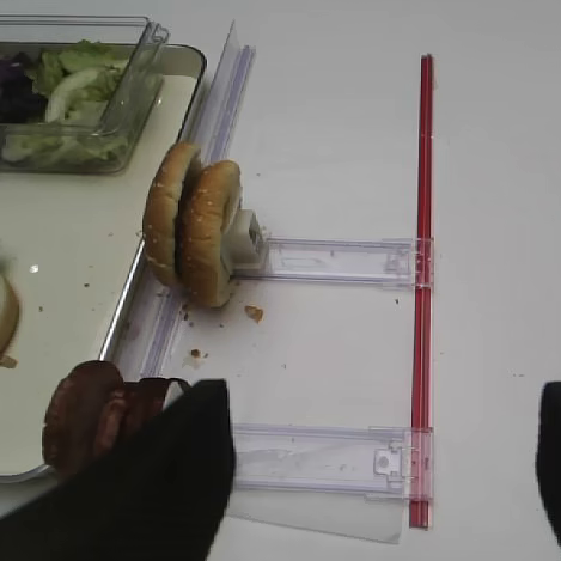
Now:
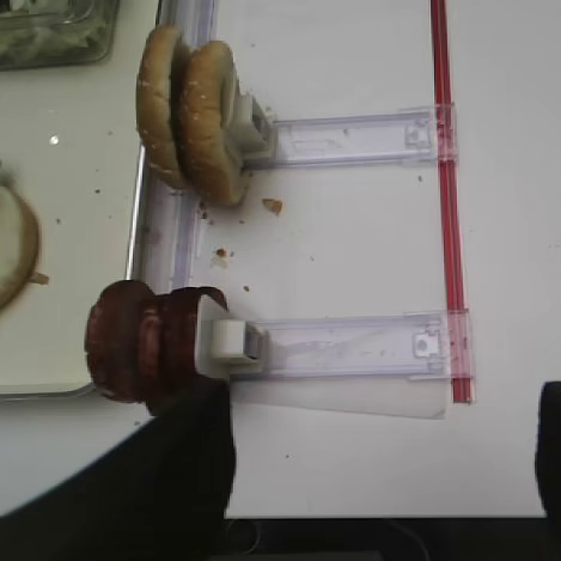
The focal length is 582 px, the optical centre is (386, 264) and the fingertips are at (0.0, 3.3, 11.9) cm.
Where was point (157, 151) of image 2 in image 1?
[157, 245]
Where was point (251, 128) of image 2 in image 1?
[247, 239]
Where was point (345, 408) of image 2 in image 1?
[296, 524]
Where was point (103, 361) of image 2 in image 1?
[59, 435]
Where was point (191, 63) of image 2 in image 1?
[204, 175]
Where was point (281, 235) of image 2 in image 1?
[258, 341]
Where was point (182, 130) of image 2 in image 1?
[184, 230]
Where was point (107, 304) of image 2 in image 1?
[78, 378]
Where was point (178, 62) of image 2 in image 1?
[191, 174]
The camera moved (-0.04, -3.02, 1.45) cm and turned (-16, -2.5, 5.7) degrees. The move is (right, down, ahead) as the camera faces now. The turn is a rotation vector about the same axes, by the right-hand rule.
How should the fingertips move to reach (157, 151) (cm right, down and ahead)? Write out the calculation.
Match in image 1: (157, 245)
Lens distortion: small
Corrected for the turn = (157, 245) rotated by (16, 2.5, -5.7) degrees = (168, 101)
Parallax in y = 101 - 151 = -50 px
Pixels from centre = 101 - 264 = -163 px
Depth = (focal length * move down - pixels from centre * move ahead) / parallax = (582 * (-3.02) - (-163) * 1.45) / (-50) = (-1757.64 - (-236.35)) / (-50) = -1521.29 / (-50) = 30.4 cm
Right of the camera = (x - centre x) * depth / focal length = (157 - 386) * 30.4 / 582 = -12.0 cm
Down from the camera = (y - centre y) * depth / focal length = (151 - 264) * 30.4 / 582 = -5.9 cm
From the fingertips = (right, down, depth) - fingertips = (-12.0, -5.9, 30.4) - (0.0, 3.3, 11.9) = (-12.0, -9.2, 18.5) cm
Between the fingers? no
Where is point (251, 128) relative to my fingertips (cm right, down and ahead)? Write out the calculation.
Match in image 1: (247, 239)
Lens distortion: small
Corrected for the turn = (247, 239) rotated by (16, 2.5, -5.7) degrees = (257, 85)
Parallax in y = 85 - 128 = -43 px
Pixels from centre = 85 - 264 = -179 px
Depth = (focal length * move down - pixels from centre * move ahead) / parallax = (582 * (-3.02) - (-179) * 1.45) / (-43) = (-1757.64 - (-259.55)) / (-43) = -1498.09 / (-43) = 34.8 cm
Right of the camera = (x - centre x) * depth / focal length = (251 - 386) * 34.8 / 582 = -8.1 cm
Down from the camera = (y - centre y) * depth / focal length = (128 - 264) * 34.8 / 582 = -8.1 cm
From the fingertips = (right, down, depth) - fingertips = (-8.1, -8.1, 34.8) - (0.0, 3.3, 11.9) = (-8.1, -11.4, 22.9) cm
Between the fingers? no
